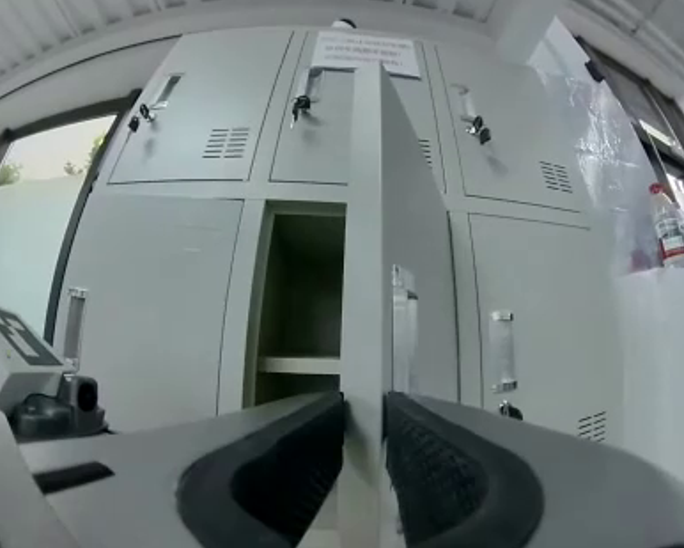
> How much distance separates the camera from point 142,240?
329 millimeters
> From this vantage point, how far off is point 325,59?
439 millimeters
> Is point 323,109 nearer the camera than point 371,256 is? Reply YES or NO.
NO
